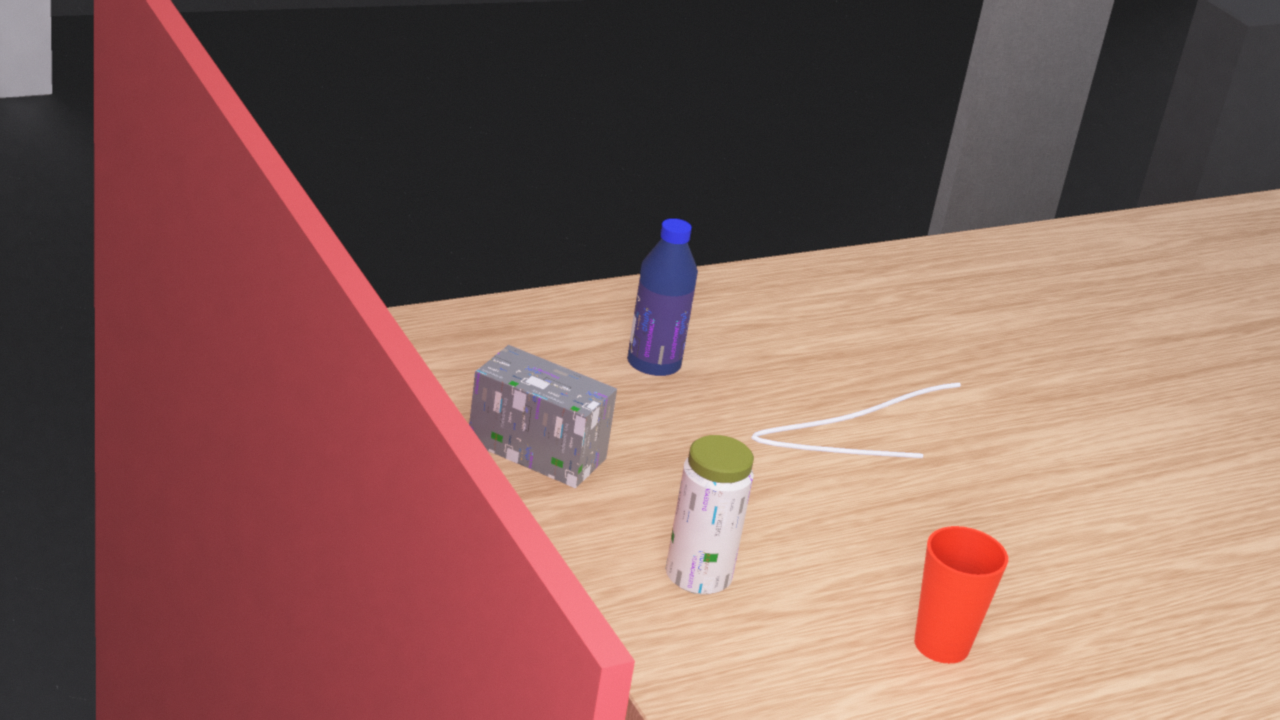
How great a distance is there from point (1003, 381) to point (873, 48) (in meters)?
3.095

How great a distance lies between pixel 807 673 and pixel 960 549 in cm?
18.0

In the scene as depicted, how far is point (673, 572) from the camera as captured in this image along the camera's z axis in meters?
1.895

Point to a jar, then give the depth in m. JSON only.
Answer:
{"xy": [710, 514], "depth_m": 1.844}

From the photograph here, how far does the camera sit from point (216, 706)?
73.73 inches

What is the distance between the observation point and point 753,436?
212.4cm

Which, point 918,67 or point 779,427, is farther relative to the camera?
point 918,67

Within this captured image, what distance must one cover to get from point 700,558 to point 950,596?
226 millimetres

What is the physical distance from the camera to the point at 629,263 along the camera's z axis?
163.79 inches

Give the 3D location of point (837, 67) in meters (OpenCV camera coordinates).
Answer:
(0.489, -0.724, 5.139)

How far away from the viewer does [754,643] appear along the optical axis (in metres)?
1.850

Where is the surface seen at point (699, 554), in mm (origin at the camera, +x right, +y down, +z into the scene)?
(54, 175, 1868)

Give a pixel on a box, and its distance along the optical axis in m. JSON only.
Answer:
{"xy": [542, 415], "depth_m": 1.992}

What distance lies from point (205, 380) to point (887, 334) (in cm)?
87.9

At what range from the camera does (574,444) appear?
6.523 feet

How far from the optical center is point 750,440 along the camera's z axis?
2.125 metres

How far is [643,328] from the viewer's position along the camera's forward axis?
2.182m

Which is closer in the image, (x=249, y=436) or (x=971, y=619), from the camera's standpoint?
(x=249, y=436)

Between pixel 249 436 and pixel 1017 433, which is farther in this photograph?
pixel 1017 433
